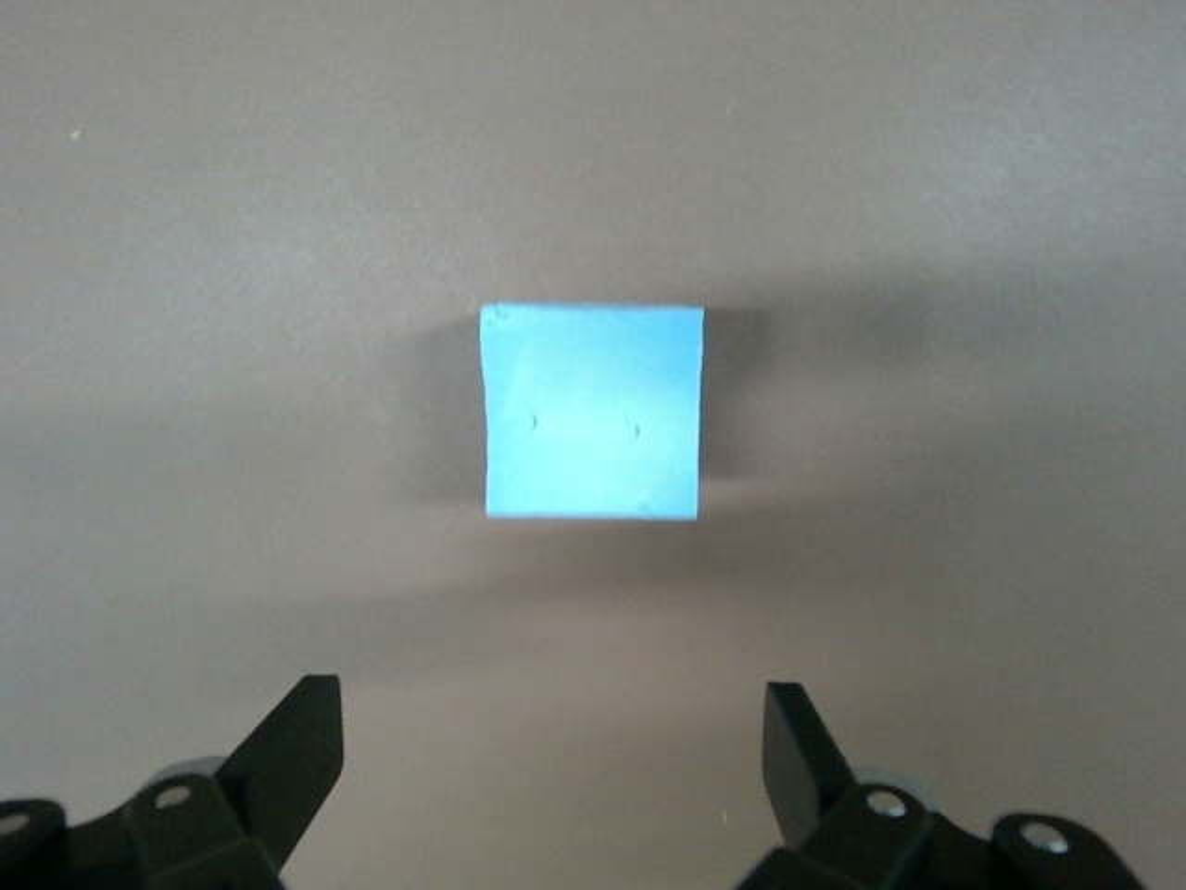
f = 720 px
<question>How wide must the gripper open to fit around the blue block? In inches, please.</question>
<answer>My estimate is 2.3 inches.</answer>
